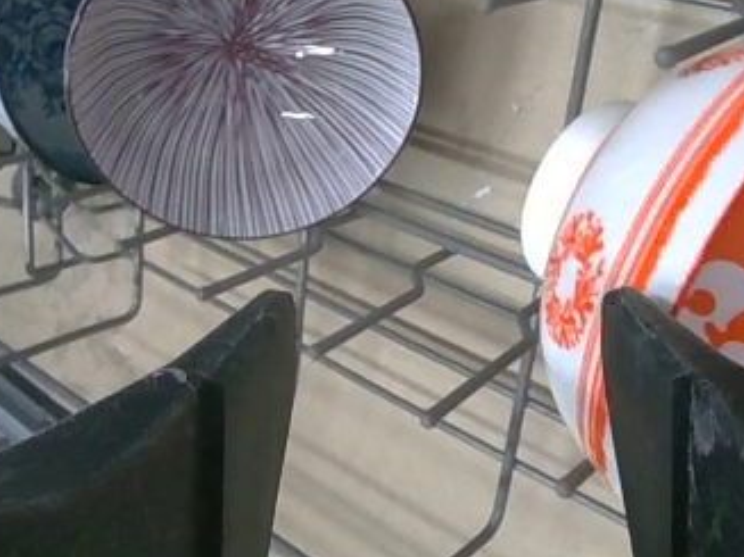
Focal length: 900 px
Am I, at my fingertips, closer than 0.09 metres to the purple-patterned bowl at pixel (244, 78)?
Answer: no
